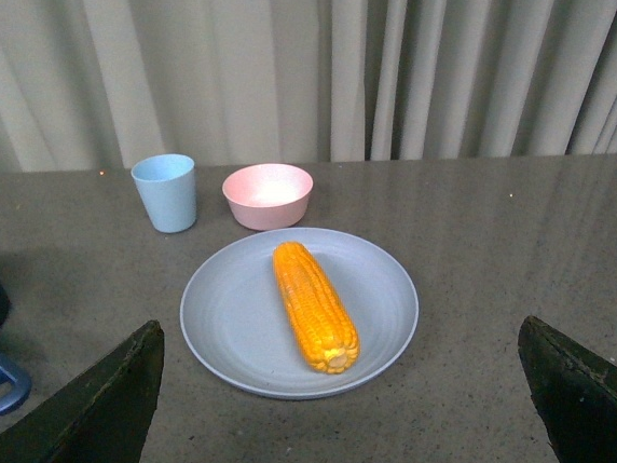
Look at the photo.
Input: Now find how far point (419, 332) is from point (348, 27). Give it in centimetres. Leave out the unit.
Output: 42.6
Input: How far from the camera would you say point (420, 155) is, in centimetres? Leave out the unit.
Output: 73.4
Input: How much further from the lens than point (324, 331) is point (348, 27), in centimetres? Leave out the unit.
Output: 24.8
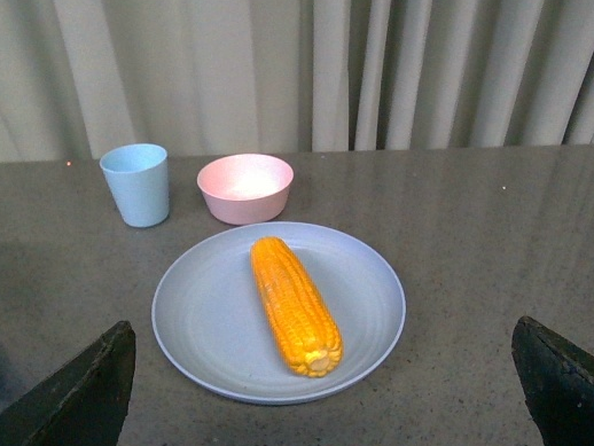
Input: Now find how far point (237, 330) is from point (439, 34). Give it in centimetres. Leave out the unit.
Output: 50.1
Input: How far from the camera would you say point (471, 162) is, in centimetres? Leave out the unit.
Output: 69.9
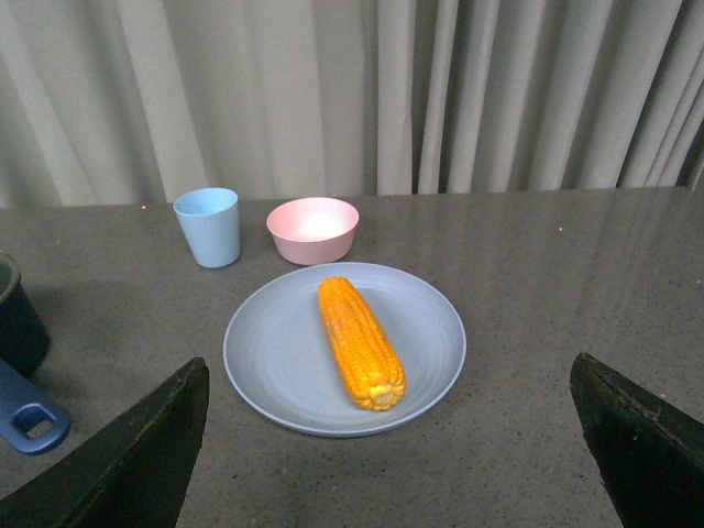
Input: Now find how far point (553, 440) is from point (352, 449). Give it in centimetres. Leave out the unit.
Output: 15.8
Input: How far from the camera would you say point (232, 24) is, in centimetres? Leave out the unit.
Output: 59.0
